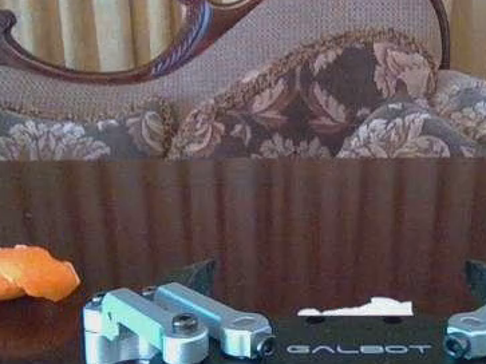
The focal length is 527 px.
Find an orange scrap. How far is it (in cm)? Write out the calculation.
Pixel: (7, 276)
Endpoints: (9, 248), (9, 300)
Span in the image = 300 - 248 = 52 px
True span ≈ 2.6 cm
Depth = focal length × true span / span in the image = 527 × 2.6 / 52 = 26.4 cm
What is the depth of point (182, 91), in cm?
158.2
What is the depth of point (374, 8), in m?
1.556
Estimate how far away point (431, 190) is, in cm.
43.6
